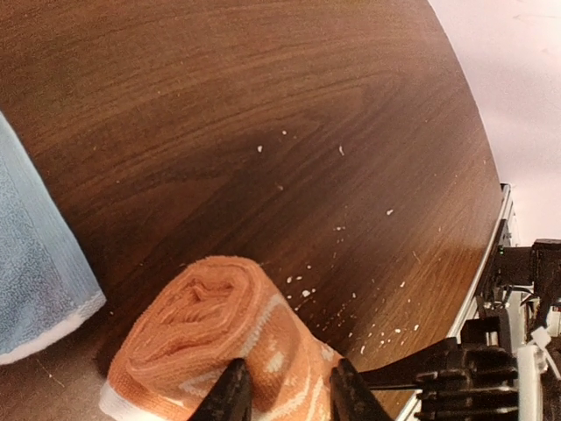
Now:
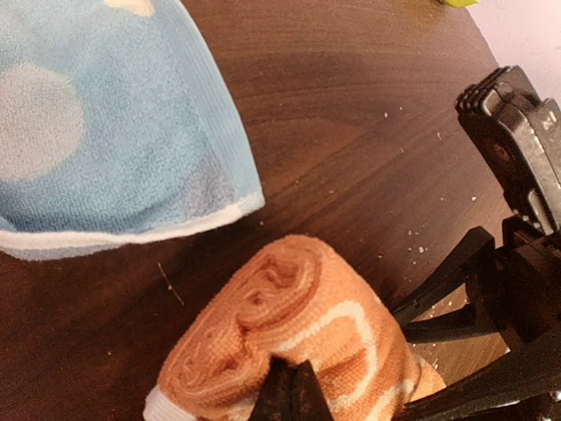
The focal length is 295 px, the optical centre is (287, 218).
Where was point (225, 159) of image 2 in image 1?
[60, 270]
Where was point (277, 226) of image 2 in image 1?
[127, 312]
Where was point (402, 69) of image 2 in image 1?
[295, 77]
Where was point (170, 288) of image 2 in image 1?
[50, 376]
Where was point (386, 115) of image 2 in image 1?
[260, 148]
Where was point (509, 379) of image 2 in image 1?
on the gripper
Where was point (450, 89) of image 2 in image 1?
[368, 83]
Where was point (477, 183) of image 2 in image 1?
[396, 192]
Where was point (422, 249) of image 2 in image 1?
[307, 292]
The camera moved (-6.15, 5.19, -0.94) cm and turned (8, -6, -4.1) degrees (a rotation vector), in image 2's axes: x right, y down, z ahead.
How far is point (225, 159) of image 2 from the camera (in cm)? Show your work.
Same point in image 1: (60, 270)
Lens distortion: too large to triangulate
Depth ≈ 11.2 cm
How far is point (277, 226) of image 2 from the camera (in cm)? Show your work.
Same point in image 1: (127, 312)
Lens distortion: too large to triangulate
Depth ≈ 12.9 cm
